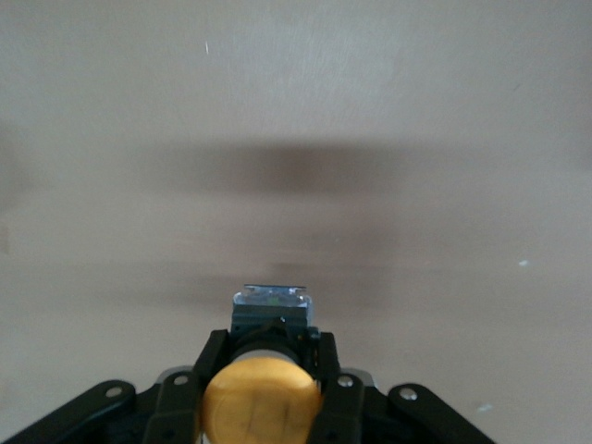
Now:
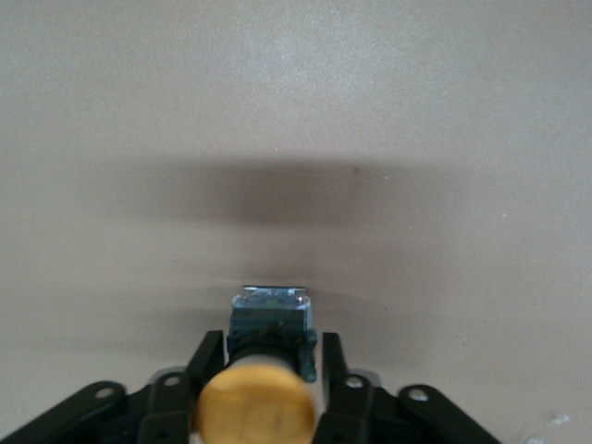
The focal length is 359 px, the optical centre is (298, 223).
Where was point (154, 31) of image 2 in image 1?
[163, 147]
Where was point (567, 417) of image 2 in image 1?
[490, 406]
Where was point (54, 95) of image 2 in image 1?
[94, 193]
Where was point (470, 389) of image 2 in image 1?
hidden
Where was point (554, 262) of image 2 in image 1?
[466, 294]
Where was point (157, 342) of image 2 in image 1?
[178, 360]
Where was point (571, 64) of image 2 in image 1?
[463, 157]
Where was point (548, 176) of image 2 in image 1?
[455, 234]
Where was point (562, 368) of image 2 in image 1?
[480, 370]
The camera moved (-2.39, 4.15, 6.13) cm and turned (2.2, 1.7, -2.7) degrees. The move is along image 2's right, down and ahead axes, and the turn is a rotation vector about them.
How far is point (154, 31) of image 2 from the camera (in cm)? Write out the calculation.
Match in image 1: (163, 147)
Lens distortion: small
Corrected for the turn = (163, 147) rotated by (-2.2, -1.7, 2.7) degrees = (155, 154)
Shift in y = 154 - 31 = 123 px
Pixels from centre = 154 - 223 = -69 px
Depth = (focal length * move down - pixels from centre * move ahead) / shift = (359 * 4.15 - (-69) * 6.13) / 123 = (1489.85 - (-422.97)) / 123 = 1912.82 / 123 = 15.6 cm
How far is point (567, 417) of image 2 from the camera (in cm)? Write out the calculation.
Match in image 1: (490, 406)
Lens distortion: small
Corrected for the turn = (490, 406) rotated by (-2.2, -1.7, 2.7) degrees = (471, 430)
Shift in x = 471 - 567 = -96 px
Pixels from centre = 471 - 298 = 173 px
Depth = (focal length * move right - pixels from centre * move ahead) / shift = (359 * (-2.39) - 173 * 6.13) / (-96) = (-858.01 - 1060.49) / (-96) = -1918.5 / (-96) = 20.0 cm
